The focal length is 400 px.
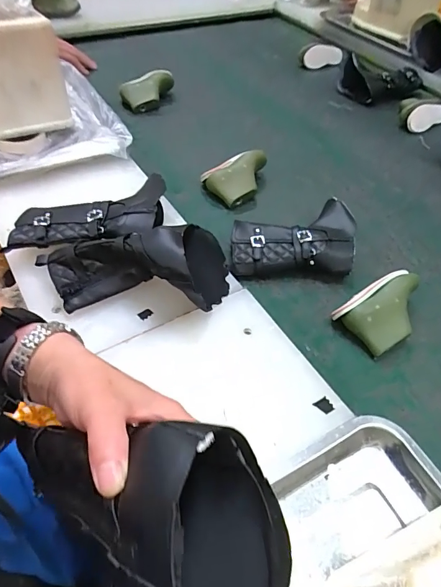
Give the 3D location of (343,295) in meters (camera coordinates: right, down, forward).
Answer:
(0.179, 0.003, 0.579)

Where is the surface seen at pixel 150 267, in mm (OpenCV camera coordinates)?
(-77, -28, 437)

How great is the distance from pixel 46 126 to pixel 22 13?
155 millimetres

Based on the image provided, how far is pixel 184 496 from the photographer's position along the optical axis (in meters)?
0.214

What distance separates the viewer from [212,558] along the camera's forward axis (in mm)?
213

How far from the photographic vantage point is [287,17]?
54.03 inches

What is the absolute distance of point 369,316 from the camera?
517 mm

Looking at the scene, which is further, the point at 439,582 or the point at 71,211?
the point at 71,211

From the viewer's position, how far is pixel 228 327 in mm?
480

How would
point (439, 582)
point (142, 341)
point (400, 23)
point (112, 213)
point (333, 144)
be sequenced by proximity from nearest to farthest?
point (439, 582) → point (142, 341) → point (112, 213) → point (333, 144) → point (400, 23)

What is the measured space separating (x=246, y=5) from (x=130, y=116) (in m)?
0.732

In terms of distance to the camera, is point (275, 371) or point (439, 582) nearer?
point (439, 582)

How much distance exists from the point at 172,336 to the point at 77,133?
426mm

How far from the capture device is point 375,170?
80.7cm

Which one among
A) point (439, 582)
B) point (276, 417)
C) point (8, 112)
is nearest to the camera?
point (439, 582)

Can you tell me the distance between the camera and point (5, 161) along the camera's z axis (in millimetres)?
612

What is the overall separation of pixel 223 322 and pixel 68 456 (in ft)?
0.889

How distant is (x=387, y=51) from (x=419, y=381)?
1108mm

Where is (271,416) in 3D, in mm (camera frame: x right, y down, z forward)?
(53, 127, 410)

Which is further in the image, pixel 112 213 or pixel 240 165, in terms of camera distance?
pixel 240 165

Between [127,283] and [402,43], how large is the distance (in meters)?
1.146

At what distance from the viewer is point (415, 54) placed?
107.9 cm

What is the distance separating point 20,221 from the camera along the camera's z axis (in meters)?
0.514
